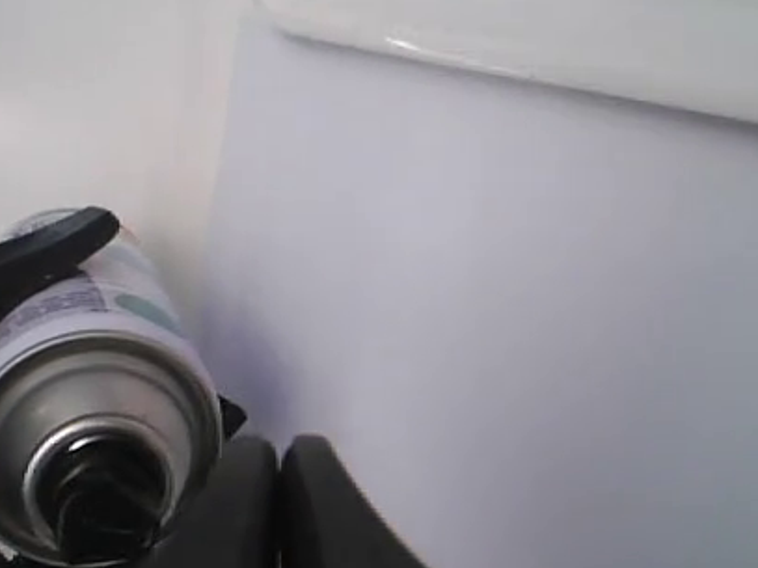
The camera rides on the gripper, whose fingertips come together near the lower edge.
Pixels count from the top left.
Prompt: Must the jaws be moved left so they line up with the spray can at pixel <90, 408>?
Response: yes

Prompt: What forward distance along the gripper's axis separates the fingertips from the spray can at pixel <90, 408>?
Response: 80 mm

